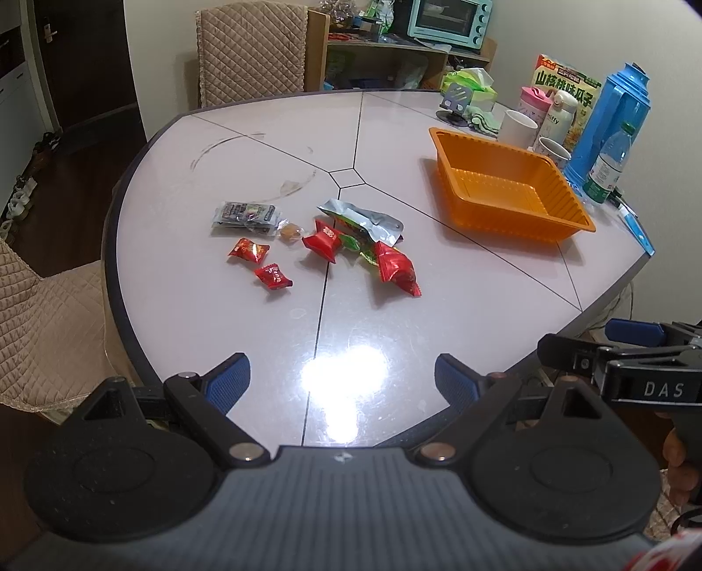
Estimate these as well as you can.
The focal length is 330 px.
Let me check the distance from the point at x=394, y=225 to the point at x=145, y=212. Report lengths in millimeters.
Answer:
About 363 mm.
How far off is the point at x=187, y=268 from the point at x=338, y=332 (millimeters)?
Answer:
About 199 mm.
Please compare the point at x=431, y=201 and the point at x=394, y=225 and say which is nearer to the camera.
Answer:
The point at x=394, y=225.
